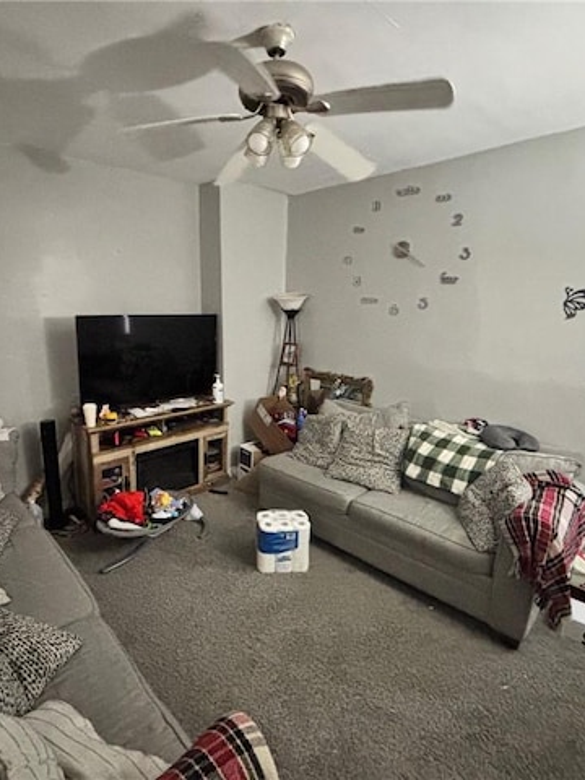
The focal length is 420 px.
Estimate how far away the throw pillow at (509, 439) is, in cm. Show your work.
Edges: (479, 434), (539, 444)
True size ≈ 35.0 cm
Size in the image = √((539 − 479)² + (444 − 434)²) = 61 px
Depth = focal length × true size ÷ size in the image = 420 × 35.0 ÷ 61 = 241.0 cm
